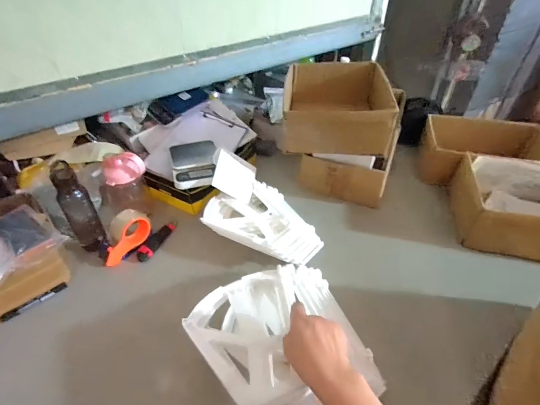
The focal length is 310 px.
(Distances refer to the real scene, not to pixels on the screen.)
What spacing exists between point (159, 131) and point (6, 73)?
52.8cm

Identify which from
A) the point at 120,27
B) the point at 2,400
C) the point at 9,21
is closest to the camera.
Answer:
the point at 2,400

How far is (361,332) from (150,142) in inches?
31.76

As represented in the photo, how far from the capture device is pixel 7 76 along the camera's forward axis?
3.031 ft

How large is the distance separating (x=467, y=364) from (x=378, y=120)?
1.651ft

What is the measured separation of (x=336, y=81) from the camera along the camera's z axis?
968mm

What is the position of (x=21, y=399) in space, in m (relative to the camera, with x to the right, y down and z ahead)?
(-0.425, 0.337, 0.478)

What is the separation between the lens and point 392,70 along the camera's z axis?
6.936 ft

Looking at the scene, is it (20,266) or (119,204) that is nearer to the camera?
(20,266)

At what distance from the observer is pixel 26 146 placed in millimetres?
846

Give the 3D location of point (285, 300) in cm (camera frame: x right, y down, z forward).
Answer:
(2.6, 18.7, 58.8)

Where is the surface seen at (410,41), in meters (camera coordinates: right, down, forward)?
(0.829, -0.971, 1.942)

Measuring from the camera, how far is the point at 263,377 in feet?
1.462

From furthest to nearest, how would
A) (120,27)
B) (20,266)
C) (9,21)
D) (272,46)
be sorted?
1. (272,46)
2. (120,27)
3. (9,21)
4. (20,266)

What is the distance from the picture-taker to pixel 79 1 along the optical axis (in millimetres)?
698

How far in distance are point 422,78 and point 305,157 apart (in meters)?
1.525

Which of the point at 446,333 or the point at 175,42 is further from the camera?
the point at 175,42

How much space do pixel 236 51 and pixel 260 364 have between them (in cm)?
96.3

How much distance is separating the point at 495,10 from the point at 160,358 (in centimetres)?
242.9

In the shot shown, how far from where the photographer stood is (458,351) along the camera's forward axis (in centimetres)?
56.8

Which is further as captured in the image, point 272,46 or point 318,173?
point 272,46

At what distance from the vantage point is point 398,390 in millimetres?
550

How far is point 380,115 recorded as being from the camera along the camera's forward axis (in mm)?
727
